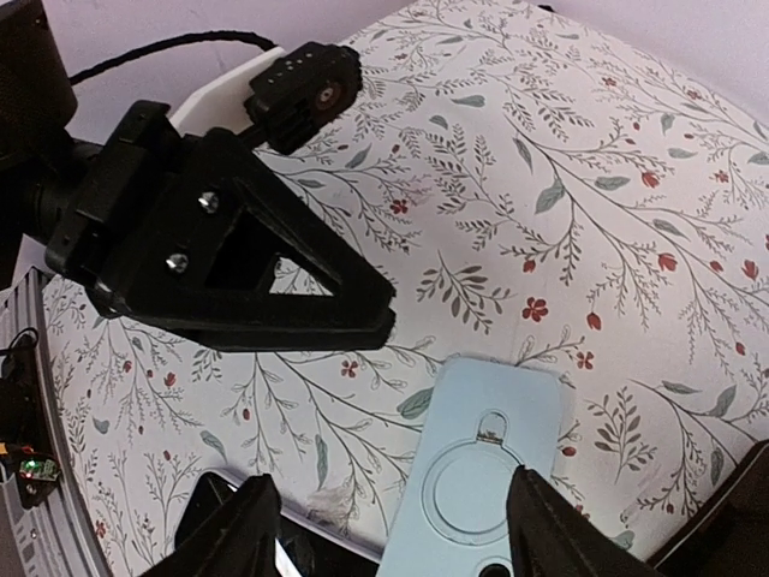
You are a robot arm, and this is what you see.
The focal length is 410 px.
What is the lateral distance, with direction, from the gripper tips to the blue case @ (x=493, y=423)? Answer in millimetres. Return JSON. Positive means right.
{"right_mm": 60}

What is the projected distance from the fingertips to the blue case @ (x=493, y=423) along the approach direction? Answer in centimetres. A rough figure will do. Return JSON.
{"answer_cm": 11}

